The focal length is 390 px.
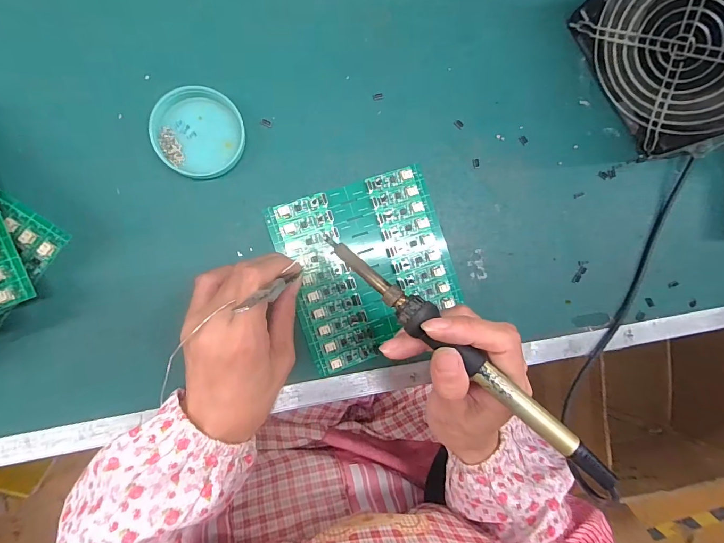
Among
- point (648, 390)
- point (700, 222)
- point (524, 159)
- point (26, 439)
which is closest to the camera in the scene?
point (26, 439)

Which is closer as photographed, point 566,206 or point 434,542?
point 434,542

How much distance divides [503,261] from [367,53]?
21.0cm

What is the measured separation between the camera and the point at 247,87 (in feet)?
0.999

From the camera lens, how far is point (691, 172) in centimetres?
36.7

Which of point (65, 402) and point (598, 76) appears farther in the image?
point (598, 76)

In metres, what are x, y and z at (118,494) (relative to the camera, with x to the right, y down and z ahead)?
(-0.146, 0.134, 0.232)

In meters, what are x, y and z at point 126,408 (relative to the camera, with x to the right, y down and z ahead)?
(-0.172, 0.101, 0.283)

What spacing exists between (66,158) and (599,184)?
1.439 ft

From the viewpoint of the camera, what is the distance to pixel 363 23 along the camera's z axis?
0.319 meters

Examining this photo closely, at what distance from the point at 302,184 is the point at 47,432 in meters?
0.257

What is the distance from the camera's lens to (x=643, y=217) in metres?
0.364

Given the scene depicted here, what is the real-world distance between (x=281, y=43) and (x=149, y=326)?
24.4cm

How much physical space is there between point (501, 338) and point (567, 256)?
0.610 feet

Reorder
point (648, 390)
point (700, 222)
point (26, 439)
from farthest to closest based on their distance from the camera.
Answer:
point (648, 390) > point (700, 222) > point (26, 439)

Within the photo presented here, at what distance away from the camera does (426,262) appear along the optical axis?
12.78 inches

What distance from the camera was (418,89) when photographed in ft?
1.072

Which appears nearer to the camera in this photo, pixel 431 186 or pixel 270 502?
pixel 431 186

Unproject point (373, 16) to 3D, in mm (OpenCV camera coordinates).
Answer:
(10, -212, 321)

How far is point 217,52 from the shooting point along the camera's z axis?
0.301 meters

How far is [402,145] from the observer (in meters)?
0.325

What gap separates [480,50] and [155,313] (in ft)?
1.141

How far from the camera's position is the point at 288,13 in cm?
31.0
